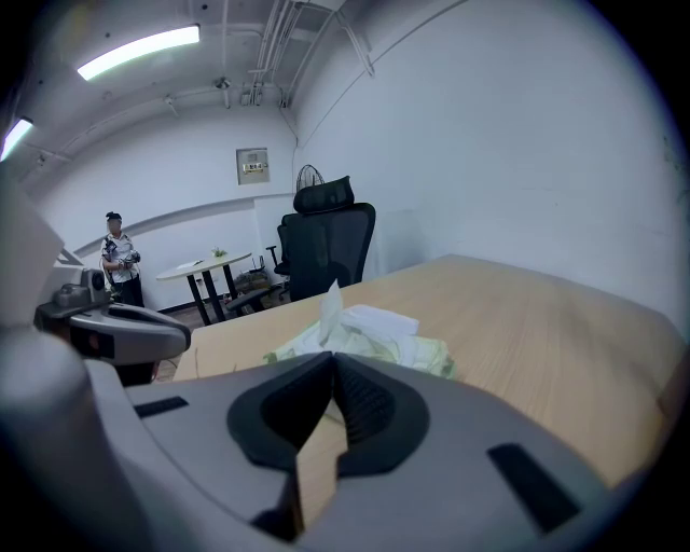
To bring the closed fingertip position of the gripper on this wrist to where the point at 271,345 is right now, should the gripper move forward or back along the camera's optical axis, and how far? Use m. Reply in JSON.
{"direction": "forward", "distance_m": 0.130}

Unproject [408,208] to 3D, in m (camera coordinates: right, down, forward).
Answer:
(0.402, -0.383, 0.868)

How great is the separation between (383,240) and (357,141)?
80.8 centimetres

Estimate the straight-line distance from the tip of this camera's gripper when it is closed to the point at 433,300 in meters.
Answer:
0.297

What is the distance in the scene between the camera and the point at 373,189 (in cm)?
105.7

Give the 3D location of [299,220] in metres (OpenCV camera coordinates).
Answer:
(-0.222, -0.300, 0.867)

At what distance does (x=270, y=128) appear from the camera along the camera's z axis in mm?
1831

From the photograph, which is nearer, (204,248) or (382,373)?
(382,373)

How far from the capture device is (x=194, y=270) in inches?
42.27

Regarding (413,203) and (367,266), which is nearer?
(413,203)

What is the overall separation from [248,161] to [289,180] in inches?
26.24

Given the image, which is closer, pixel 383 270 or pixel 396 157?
pixel 396 157

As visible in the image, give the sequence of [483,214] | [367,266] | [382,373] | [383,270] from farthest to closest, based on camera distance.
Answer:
[367,266]
[383,270]
[483,214]
[382,373]

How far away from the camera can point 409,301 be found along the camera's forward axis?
12.88 inches

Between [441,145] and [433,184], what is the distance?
0.202 m

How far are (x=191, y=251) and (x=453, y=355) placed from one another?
2888 mm

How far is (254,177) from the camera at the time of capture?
1974 mm

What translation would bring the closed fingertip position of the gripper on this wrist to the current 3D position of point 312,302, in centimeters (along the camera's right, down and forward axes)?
(-5.5, 1.1, 25.9)

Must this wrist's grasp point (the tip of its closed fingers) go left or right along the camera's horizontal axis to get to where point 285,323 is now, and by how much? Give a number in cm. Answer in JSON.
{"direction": "left", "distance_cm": 9.5}

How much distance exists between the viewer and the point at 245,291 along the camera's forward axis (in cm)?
209.6

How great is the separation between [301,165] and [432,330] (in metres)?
2.478

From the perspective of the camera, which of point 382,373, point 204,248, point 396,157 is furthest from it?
point 204,248

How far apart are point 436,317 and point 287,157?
2.747 metres

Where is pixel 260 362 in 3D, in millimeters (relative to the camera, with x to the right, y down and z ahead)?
(-112, 127, 203)

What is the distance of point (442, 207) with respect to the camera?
27.00 inches

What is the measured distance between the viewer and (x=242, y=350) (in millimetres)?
226

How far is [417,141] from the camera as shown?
669 millimetres
